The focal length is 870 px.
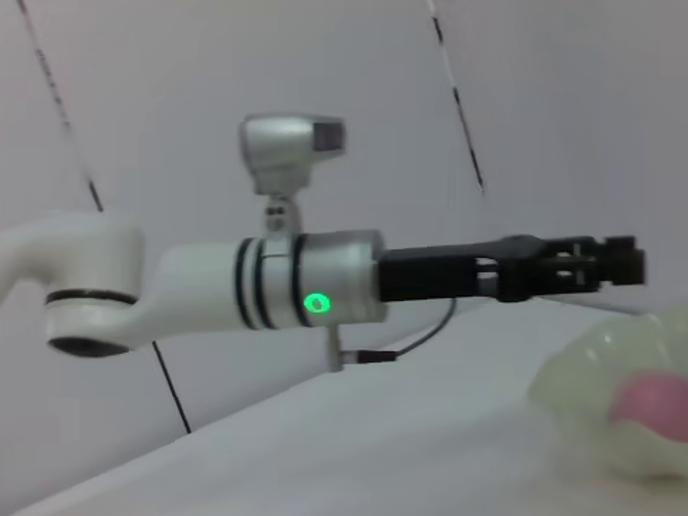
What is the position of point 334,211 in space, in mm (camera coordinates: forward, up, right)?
(949, 51, -10)

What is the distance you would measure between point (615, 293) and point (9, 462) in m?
0.618

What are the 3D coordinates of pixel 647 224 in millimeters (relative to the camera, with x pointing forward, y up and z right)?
(753, 30, 266)

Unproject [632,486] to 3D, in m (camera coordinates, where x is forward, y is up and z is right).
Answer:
(0.522, -0.140, 0.177)

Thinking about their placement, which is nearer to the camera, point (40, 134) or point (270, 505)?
point (270, 505)

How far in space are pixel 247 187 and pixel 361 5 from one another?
228 mm

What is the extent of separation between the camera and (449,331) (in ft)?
3.132

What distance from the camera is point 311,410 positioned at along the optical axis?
85.1 cm

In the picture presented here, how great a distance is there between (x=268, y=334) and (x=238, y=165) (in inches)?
7.25

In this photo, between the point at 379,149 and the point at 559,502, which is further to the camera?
the point at 379,149

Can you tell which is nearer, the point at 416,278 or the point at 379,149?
the point at 416,278

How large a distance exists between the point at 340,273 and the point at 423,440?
0.231 m

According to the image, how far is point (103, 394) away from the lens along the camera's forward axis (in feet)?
2.955

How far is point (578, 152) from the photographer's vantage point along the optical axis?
809 millimetres

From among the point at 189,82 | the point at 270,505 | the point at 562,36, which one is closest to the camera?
the point at 270,505

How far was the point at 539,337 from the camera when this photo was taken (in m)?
0.836

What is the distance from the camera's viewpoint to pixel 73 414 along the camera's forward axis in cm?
89.3

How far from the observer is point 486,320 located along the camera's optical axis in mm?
952

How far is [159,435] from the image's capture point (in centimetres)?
92.1

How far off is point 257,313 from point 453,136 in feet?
1.665

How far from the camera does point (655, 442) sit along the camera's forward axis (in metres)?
0.477

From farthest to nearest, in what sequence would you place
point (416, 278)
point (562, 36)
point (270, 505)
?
point (562, 36) → point (270, 505) → point (416, 278)

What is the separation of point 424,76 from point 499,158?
0.123 meters
